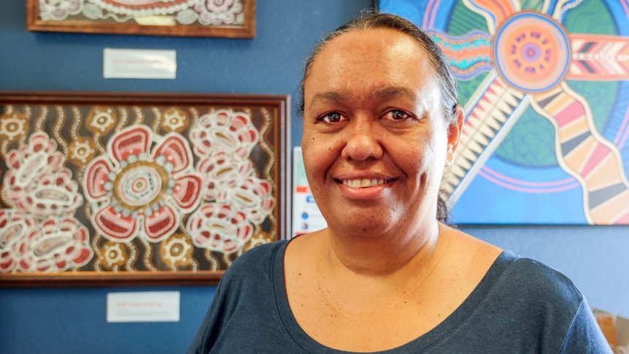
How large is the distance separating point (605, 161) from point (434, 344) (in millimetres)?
1038

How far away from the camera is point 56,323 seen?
49.9 inches

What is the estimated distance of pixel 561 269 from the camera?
1.41 metres

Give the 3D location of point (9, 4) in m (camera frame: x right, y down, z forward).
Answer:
(-0.78, -0.44, 1.28)

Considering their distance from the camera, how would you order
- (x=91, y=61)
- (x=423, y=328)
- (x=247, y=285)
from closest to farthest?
(x=423, y=328), (x=247, y=285), (x=91, y=61)

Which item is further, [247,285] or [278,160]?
[278,160]

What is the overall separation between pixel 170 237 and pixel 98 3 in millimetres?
627

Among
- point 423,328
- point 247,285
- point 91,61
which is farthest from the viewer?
point 91,61

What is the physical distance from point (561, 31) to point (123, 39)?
1194 millimetres

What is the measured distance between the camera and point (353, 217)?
2.27 ft

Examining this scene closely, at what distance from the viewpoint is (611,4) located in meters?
1.42

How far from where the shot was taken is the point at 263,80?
1.33 m

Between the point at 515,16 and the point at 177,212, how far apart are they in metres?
1.06

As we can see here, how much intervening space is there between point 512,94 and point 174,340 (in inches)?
44.4

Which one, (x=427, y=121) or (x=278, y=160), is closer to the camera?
(x=427, y=121)

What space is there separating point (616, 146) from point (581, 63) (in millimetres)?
256

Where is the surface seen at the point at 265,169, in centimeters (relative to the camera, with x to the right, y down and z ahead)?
(-13, -2, 130)

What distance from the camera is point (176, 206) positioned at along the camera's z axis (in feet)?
4.21

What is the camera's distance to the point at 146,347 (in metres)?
1.28

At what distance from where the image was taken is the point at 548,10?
54.8 inches

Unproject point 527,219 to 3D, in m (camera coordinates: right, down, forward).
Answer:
(0.60, 0.12, 1.39)

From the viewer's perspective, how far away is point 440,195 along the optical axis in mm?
901
